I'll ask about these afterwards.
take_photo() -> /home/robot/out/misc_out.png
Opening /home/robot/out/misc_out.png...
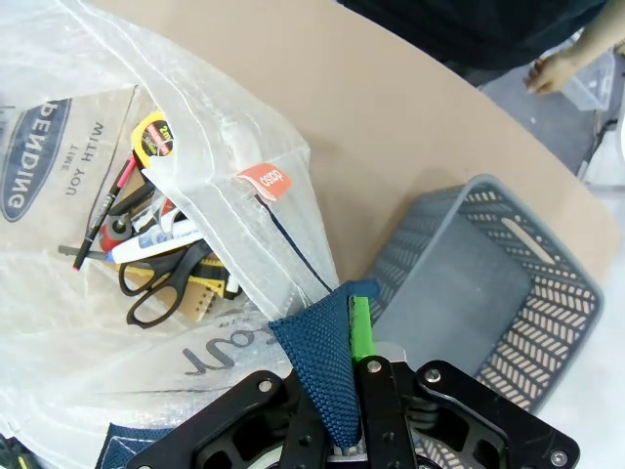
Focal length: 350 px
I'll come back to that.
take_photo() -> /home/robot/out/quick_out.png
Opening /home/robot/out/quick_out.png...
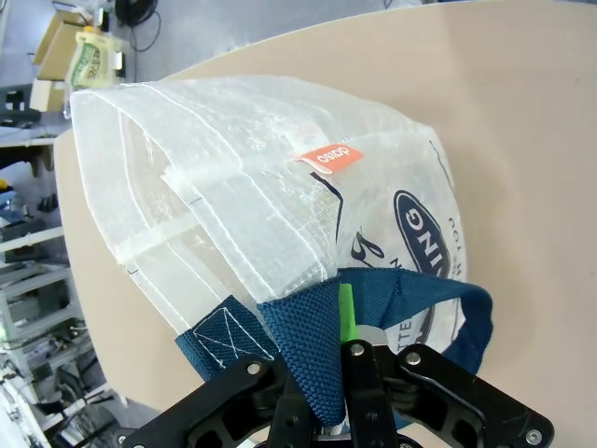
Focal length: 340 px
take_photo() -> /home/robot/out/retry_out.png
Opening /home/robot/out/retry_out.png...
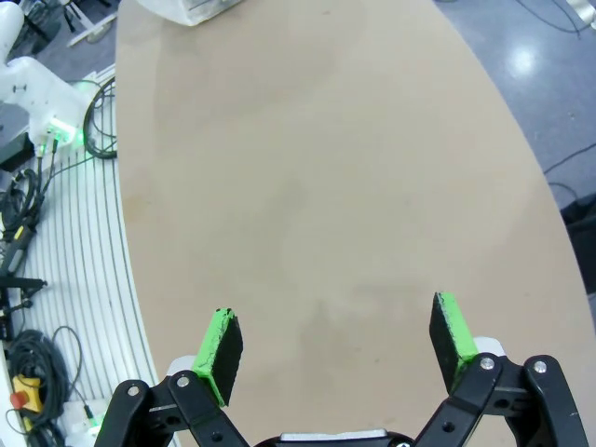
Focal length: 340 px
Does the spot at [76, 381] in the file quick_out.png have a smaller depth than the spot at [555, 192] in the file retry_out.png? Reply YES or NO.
NO.

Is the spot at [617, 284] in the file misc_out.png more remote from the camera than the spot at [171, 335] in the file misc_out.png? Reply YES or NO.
YES.

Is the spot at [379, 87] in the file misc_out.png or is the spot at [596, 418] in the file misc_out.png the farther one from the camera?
The spot at [596, 418] in the file misc_out.png.

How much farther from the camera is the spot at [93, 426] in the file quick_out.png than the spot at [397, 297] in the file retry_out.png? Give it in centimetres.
230.6 cm.

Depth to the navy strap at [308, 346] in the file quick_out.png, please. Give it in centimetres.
9.3 cm.

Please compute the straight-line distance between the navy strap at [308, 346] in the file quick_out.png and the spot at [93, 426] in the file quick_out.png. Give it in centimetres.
396.0 cm.

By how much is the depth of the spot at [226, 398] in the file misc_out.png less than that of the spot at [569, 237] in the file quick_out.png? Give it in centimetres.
19.6 cm.

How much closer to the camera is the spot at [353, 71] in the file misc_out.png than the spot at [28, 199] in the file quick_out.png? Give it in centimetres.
204.9 cm.

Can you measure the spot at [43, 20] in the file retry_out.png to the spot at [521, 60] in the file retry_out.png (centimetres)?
403.1 cm.

